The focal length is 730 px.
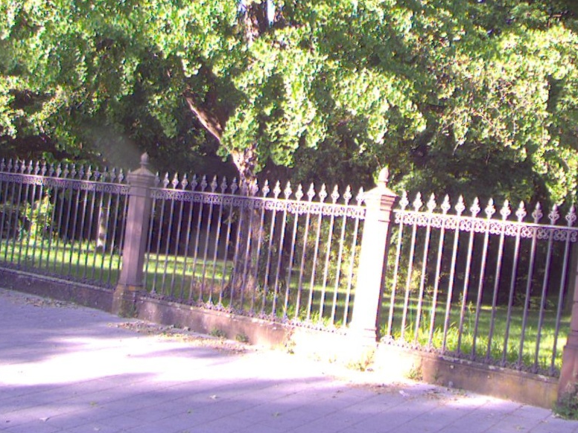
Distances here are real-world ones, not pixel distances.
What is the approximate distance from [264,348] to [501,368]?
2.92 m

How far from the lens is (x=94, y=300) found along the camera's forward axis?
418 inches

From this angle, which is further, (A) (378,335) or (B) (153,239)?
(B) (153,239)

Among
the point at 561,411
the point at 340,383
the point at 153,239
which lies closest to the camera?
the point at 561,411

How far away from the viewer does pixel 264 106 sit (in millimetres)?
9894

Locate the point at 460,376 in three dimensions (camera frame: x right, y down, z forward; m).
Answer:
(1.83, 1.64, 7.73)

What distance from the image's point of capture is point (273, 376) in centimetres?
760

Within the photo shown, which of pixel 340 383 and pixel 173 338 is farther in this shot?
pixel 173 338

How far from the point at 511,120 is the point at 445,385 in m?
4.20

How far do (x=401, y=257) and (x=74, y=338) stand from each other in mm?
3877

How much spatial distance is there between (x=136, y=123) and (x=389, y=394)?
24555 millimetres

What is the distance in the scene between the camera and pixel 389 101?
899 cm

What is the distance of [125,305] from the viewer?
33.2 ft

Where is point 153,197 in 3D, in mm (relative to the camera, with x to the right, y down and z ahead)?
(-1889, -249, 10269)

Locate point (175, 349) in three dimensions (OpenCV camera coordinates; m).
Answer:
(-1.31, 1.48, 8.41)

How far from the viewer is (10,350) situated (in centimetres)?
762

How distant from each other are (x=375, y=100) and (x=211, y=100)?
4.29 meters

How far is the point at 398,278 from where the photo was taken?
832 centimetres

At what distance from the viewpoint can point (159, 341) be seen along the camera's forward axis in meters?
8.75

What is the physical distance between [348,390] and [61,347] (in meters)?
3.15

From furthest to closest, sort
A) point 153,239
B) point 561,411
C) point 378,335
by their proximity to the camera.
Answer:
point 153,239, point 378,335, point 561,411

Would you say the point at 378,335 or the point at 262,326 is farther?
the point at 262,326

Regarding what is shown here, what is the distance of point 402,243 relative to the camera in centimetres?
838
